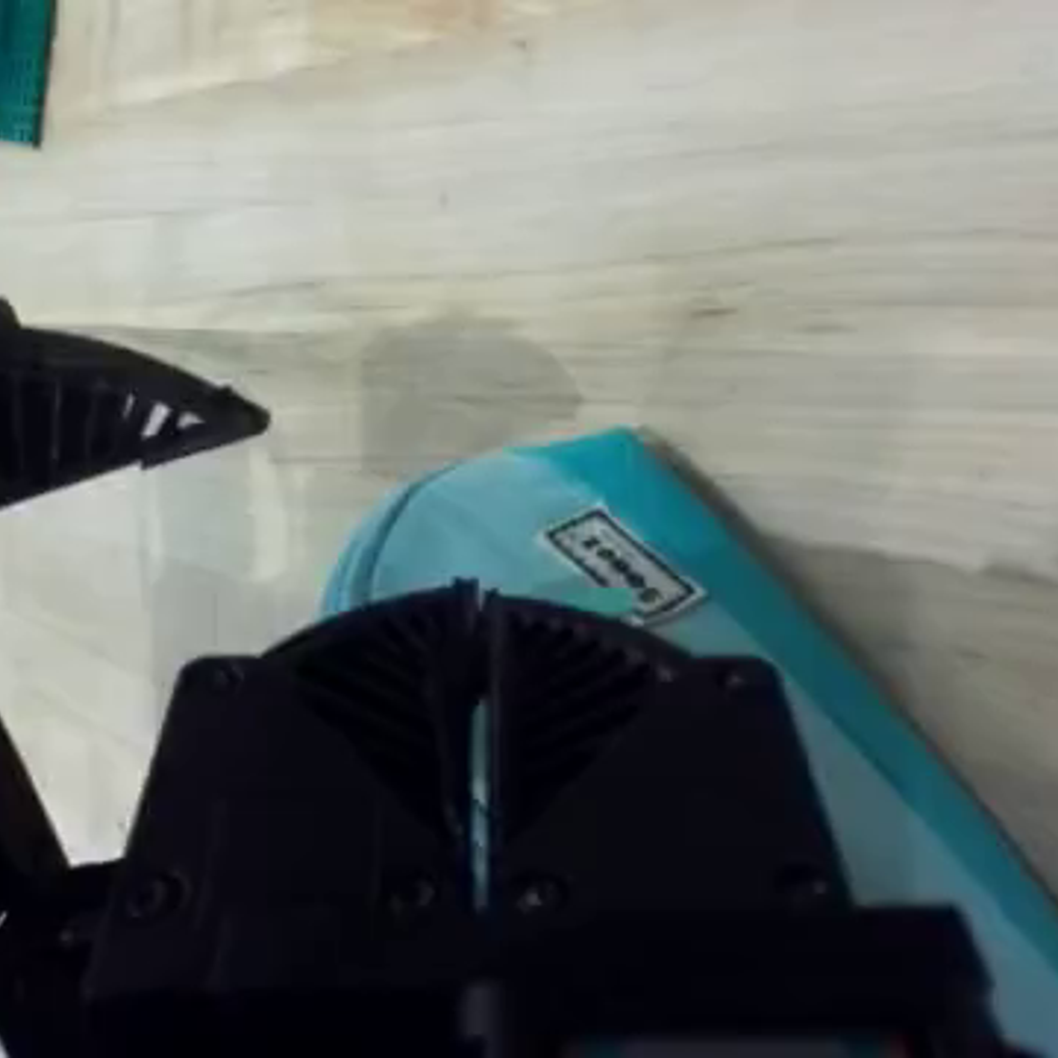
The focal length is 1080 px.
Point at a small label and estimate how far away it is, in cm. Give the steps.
Location: (589, 539)
Edges: (566, 521), (680, 614)
Apparent size = √((680 − 566)² + (614 − 521)²) = 147 px
True size ≈ 3.4 cm
Depth = focal length × true size / apparent size = 1080 × 3.4 / 147 = 25.0 cm
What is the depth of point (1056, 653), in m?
0.221
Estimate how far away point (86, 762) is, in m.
0.475
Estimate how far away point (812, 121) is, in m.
0.255
